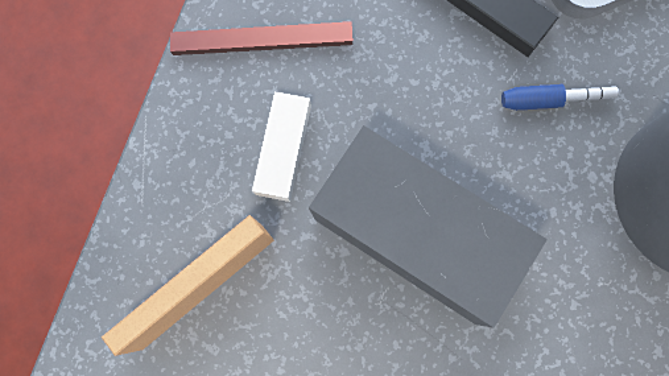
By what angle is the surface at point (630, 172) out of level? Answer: ~90°.
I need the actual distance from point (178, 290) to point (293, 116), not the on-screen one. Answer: ~4 in.
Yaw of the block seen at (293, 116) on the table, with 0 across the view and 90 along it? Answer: ~79°.
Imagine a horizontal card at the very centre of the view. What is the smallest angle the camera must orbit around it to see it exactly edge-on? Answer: ~79°.
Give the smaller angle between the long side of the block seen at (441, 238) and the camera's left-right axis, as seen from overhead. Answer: ~33°.
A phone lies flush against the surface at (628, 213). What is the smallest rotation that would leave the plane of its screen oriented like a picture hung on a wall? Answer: ~1°.
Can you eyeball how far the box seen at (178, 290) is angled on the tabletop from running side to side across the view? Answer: ~40°.
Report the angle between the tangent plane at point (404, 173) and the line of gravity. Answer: ~90°.
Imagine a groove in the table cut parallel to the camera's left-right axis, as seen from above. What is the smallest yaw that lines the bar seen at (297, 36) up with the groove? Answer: ~3°.
